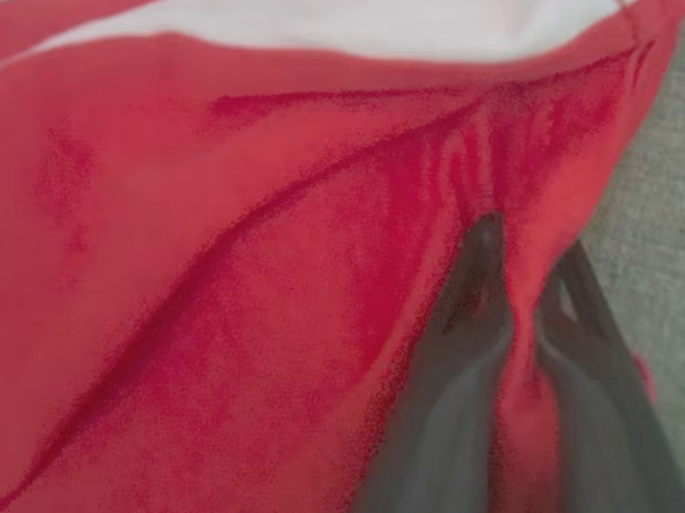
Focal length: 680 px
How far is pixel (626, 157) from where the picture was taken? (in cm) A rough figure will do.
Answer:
10 cm
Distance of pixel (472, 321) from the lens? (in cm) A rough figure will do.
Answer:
8 cm
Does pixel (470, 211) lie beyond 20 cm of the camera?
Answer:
no
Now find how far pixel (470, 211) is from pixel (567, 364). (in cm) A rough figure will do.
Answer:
3 cm
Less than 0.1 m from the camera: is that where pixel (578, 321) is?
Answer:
yes
